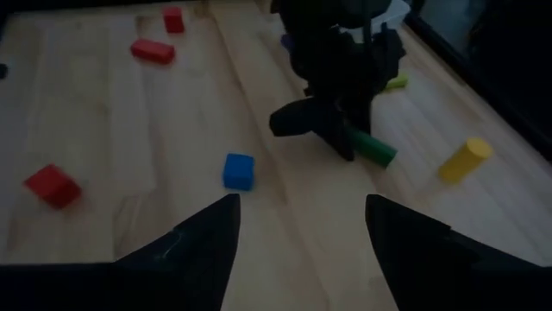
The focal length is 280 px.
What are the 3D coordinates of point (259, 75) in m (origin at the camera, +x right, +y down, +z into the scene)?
(-0.030, -0.129, 0.447)

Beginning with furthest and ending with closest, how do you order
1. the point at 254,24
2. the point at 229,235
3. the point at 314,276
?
the point at 254,24, the point at 314,276, the point at 229,235

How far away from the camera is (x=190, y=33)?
1.628 ft

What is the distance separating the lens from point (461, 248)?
0.06 meters

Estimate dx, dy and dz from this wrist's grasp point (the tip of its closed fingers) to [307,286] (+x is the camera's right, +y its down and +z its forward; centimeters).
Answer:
(1.8, 10.8, 16.6)

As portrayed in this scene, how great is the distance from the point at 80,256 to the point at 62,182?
0.248ft

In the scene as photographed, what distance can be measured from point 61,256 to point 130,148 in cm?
13.4

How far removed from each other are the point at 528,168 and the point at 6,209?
2.105 feet

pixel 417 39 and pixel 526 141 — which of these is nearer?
pixel 526 141

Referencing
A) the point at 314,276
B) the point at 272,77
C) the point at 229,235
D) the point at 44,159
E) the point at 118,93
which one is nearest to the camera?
the point at 229,235

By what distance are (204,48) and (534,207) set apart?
0.53 m

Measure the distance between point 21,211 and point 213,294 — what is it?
0.33m

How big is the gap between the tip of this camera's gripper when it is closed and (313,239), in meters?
0.21

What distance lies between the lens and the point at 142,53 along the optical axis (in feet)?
1.43

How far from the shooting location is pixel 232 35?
0.50 meters

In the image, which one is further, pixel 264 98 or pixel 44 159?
pixel 264 98

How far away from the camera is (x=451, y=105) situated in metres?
0.45

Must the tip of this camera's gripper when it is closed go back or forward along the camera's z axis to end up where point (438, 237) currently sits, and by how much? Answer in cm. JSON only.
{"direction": "back", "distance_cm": 3.9}

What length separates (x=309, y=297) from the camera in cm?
26.9

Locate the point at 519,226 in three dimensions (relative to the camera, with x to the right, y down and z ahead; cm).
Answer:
(29.2, 8.4, 33.7)

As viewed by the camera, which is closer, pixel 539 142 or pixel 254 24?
pixel 539 142

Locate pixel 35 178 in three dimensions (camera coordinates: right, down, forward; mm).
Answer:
(-245, 22, 280)

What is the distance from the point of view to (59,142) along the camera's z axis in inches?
13.39

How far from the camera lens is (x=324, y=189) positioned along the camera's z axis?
13.35 inches

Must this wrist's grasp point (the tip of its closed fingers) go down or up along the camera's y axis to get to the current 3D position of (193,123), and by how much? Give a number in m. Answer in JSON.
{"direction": "up", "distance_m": 0.063}

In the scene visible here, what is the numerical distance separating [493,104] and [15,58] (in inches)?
29.56

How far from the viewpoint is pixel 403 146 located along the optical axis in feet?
1.28
